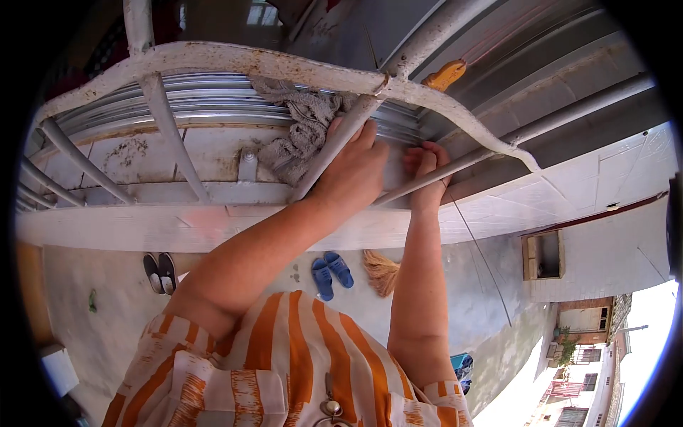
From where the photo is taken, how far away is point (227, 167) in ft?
0.795

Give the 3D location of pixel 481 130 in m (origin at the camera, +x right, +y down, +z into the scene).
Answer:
(0.084, -0.064, 0.114)

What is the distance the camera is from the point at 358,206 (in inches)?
10.28

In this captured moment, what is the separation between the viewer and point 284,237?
0.230 metres

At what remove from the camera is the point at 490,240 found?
2.129 m

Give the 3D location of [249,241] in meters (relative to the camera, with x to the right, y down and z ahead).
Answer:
(-0.116, 0.015, 0.227)

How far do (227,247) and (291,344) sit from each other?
12.9 cm

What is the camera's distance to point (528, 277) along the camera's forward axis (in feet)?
8.721

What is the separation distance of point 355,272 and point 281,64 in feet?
4.287

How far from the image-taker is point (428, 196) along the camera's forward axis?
303 millimetres

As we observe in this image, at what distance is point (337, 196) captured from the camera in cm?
25.0

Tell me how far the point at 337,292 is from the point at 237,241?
1.205 m

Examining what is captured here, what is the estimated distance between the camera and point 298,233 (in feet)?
0.774

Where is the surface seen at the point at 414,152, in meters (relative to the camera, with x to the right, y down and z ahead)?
(0.108, -0.130, 0.352)

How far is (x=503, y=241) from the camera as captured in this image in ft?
7.651

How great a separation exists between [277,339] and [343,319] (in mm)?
181

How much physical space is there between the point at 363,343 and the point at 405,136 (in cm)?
34.6

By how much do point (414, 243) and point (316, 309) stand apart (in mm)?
210
